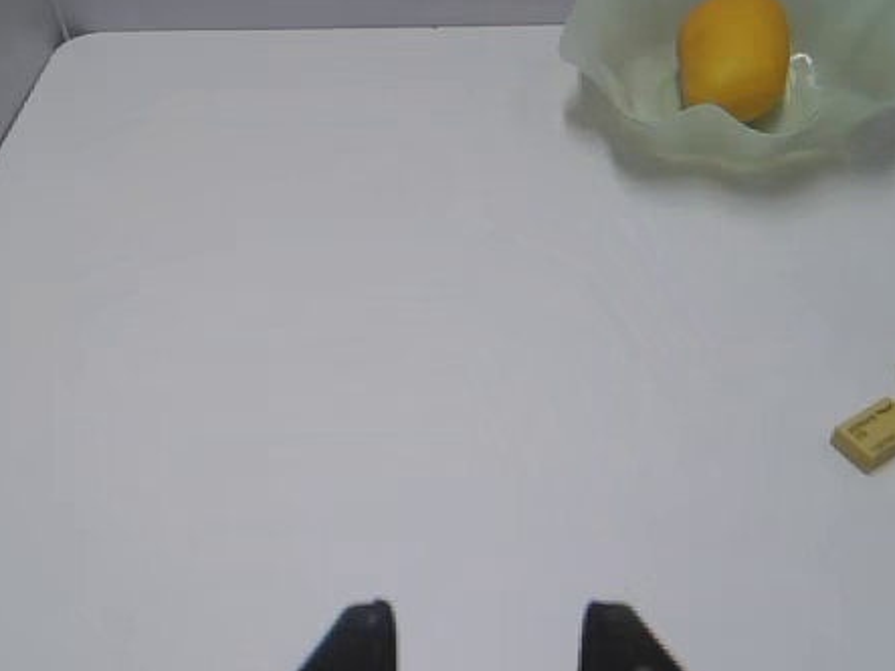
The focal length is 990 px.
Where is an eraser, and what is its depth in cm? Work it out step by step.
Position in the image: (877, 433)
Opposite edges: (863, 411), (892, 457)
Size in pixels = √((892 − 863)² + (457 − 411)²) = 54 px
Physical size ≈ 2.3 cm
Distance from the camera = focal length × physical size / size in pixels = 990 × 2.3 / 54 = 42.2 cm
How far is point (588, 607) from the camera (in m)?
0.381
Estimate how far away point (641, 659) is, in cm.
10.1
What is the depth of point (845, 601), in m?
0.386
